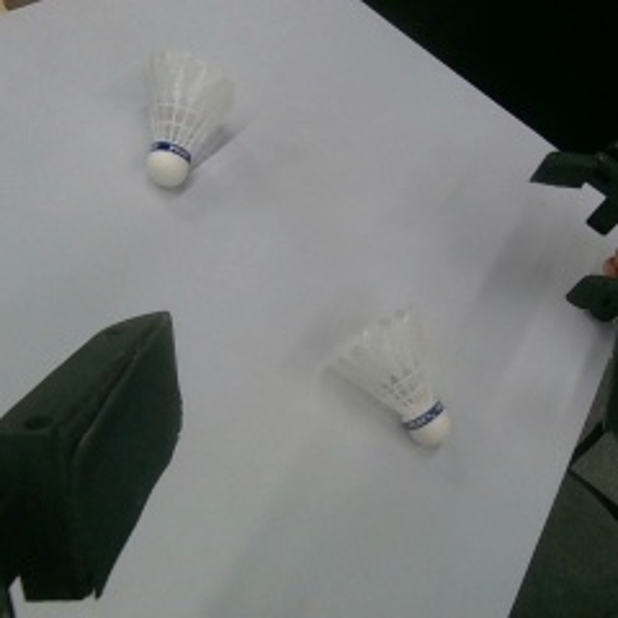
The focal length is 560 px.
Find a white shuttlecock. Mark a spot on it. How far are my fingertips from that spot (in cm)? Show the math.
Where the fingertips would meet: pixel (385, 346), depth ≈ 11.4 cm
White shuttlecock: pixel (191, 88), depth ≈ 35.4 cm
Ahead = object depth − fingertip depth = 35.4 − 11.4 = 24.0 cm
Right of the fingertips ≈ -10.3 cm
Down from the fingertips ≈ -14.8 cm
Straight-line distance = √(ahead² + right² + down²) = √(24.0² + (-10.3)² + (-14.8)²) = 30.0 cm
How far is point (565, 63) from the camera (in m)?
0.759
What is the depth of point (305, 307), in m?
0.357
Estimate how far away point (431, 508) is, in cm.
32.1
